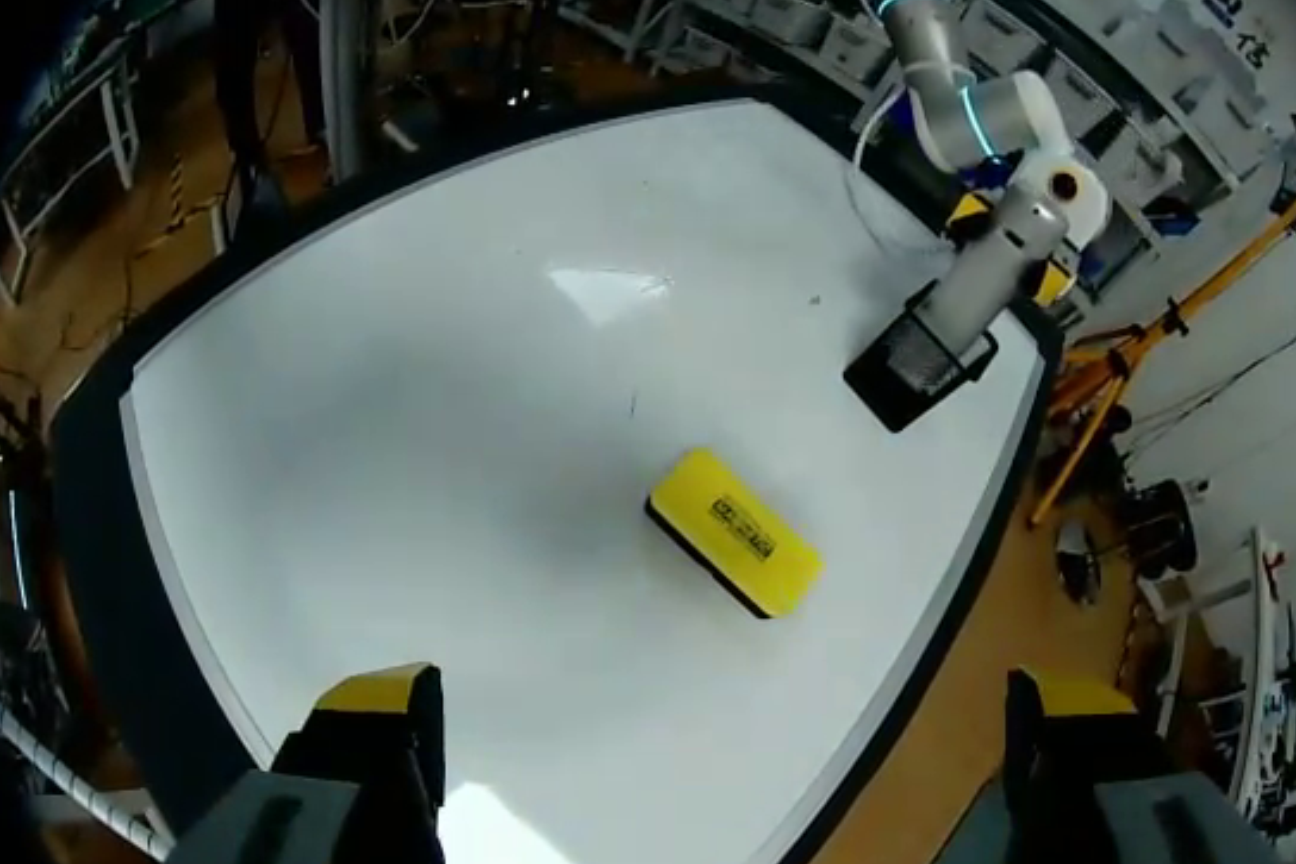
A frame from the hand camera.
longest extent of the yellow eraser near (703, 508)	10.9 cm.
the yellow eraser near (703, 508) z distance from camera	29.5 cm.
